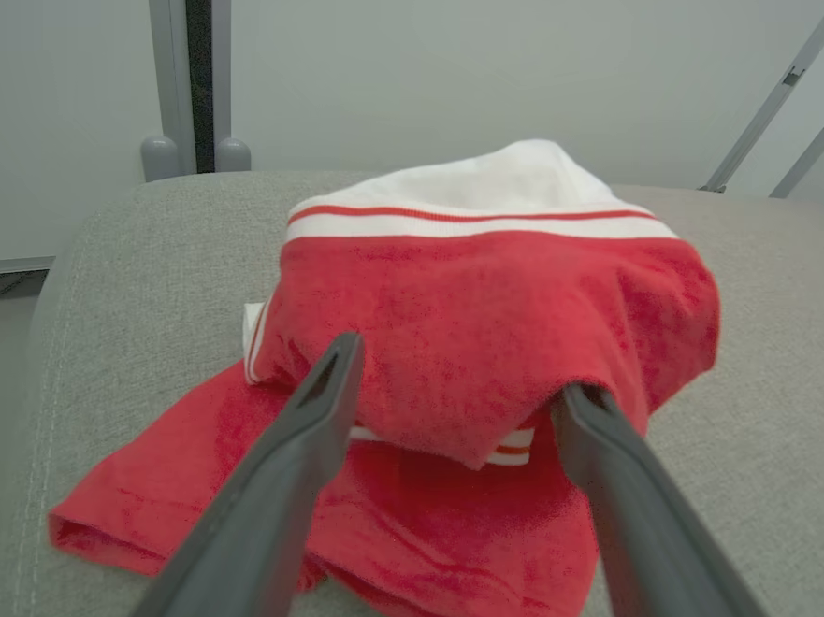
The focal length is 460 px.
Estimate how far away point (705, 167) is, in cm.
103.6
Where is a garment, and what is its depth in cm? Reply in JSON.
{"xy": [516, 287], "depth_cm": 11.7}
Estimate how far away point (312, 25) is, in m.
0.51
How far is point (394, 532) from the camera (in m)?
0.13
